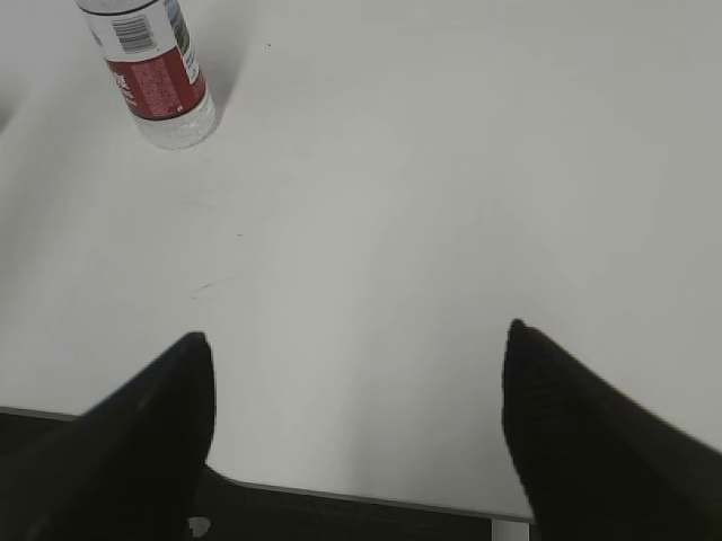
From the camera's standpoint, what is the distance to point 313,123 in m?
0.467

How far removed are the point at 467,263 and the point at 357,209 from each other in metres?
0.092

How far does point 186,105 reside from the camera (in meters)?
0.422

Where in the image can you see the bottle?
[156,70]

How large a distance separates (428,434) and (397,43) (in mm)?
366

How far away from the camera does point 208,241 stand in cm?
40.0

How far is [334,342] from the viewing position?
35.3 cm

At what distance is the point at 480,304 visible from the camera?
1.200 feet

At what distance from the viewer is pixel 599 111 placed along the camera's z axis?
467 millimetres

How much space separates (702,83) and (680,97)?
3.0cm

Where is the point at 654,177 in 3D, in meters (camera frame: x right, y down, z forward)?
(0.221, -0.055, 0.424)

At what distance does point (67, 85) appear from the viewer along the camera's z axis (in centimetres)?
50.1

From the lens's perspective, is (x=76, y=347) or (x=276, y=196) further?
(x=276, y=196)

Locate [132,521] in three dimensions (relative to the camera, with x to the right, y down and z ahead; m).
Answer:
(-0.033, 0.039, 0.080)

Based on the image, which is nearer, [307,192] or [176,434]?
[176,434]

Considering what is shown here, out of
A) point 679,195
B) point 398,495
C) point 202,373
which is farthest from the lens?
point 679,195

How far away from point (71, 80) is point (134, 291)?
24.6 cm

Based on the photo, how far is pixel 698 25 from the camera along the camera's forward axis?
53.1 centimetres
